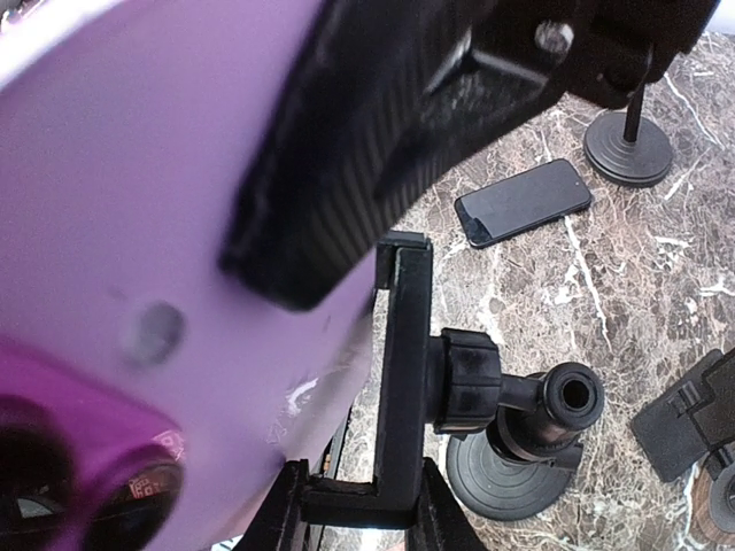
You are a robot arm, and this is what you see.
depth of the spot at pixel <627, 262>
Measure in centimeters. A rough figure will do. 33 centimeters.
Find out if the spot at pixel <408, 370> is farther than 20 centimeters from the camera No.
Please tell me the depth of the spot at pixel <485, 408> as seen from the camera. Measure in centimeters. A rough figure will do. 9 centimeters.
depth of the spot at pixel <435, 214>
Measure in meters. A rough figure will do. 0.44 meters.
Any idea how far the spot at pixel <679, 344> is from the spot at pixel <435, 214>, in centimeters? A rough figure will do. 30 centimeters.
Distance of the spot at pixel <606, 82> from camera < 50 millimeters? No.
